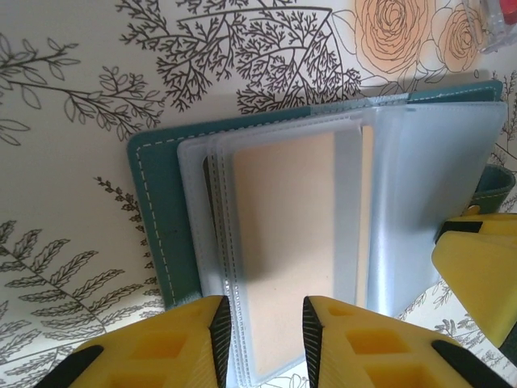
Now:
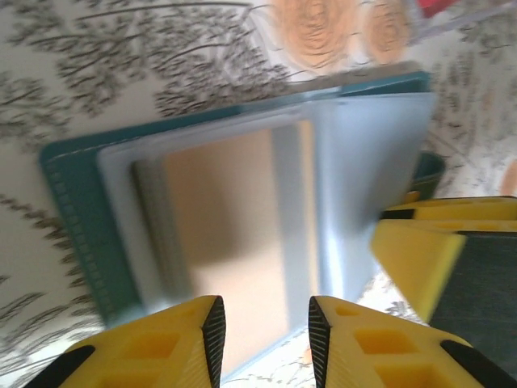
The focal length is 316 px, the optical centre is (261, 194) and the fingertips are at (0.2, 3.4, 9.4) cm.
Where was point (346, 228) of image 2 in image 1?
[400, 237]
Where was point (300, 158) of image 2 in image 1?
[359, 162]
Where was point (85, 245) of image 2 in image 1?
[156, 231]
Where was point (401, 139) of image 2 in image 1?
[468, 150]
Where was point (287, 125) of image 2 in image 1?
[351, 129]
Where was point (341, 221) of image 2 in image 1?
[394, 229]
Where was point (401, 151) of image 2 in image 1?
[467, 162]
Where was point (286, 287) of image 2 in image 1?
[333, 292]
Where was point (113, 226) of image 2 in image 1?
[184, 215]
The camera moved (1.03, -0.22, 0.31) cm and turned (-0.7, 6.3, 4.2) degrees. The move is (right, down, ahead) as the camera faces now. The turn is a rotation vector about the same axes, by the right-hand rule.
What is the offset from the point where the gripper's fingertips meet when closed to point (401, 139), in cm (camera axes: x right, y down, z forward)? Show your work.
Same point in image 1: (468, 150)
Lens distortion: small, but the point shifts too little to triangulate reliably
Depth ≈ 14.8 cm
Right of the camera = (x − centre x) × depth ÷ focal length = (401 − 261) × 14.8 ÷ 316 = 6.6 cm
Down from the camera = (y − centre y) × depth ÷ focal length = (139 − 194) × 14.8 ÷ 316 = -2.6 cm
From the fingertips = (right, down, depth) − fingertips = (6.6, -2.6, 14.8) − (0.2, 3.4, 9.4) = (6.4, -6.0, 5.4) cm
If I closed now, would that point be between the fingertips? no
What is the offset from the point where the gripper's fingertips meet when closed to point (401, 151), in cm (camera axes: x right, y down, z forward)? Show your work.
Same point in image 1: (467, 162)
Lens distortion: small, but the point shifts too little to triangulate reliably
Depth ≈ 15.0 cm
Right of the camera = (x − centre x) × depth ÷ focal length = (401 − 261) × 15.0 ÷ 316 = 6.6 cm
Down from the camera = (y − centre y) × depth ÷ focal length = (151 − 194) × 15.0 ÷ 316 = -2.0 cm
From the fingertips = (right, down, depth) − fingertips = (6.6, -2.0, 15.0) − (0.2, 3.4, 9.4) = (6.4, -5.4, 5.6) cm
If I closed now, would that point be between the fingertips? no
